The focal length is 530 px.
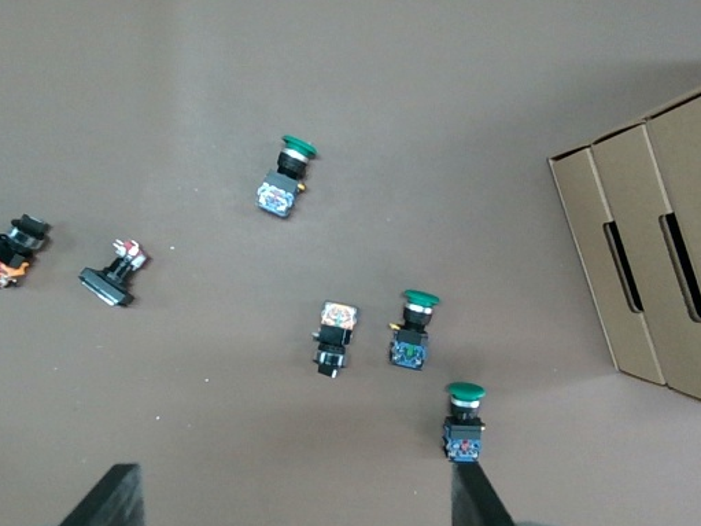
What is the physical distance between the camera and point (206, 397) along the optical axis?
55.6cm

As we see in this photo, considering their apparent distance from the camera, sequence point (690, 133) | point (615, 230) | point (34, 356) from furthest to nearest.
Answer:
point (34, 356) > point (615, 230) > point (690, 133)

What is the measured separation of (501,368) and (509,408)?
0.044m

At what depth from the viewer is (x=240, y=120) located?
0.556m

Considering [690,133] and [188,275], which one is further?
[188,275]

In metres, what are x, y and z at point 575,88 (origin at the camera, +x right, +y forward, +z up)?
(0.234, 0.569, 0.181)

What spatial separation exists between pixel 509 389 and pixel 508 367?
0.024 m

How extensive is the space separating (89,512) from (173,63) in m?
0.524

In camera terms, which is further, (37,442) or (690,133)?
(37,442)

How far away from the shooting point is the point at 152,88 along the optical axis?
0.553 meters

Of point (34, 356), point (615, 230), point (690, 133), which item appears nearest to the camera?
point (690, 133)

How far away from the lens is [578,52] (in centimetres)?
56.9

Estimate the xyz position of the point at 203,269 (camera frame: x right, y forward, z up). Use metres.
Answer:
(-0.155, 0.555, -0.008)

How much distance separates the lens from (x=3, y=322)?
54.7cm

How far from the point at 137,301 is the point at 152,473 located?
7.35 inches

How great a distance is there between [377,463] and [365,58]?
42.8 cm

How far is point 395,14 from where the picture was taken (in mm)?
562

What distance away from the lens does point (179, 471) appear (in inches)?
21.86

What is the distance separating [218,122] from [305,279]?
0.610ft

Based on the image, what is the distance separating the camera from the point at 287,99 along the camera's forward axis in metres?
0.558

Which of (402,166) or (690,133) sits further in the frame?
(402,166)

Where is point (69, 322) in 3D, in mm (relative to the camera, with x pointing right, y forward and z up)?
(-299, 550, -63)

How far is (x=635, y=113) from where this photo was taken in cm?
57.1
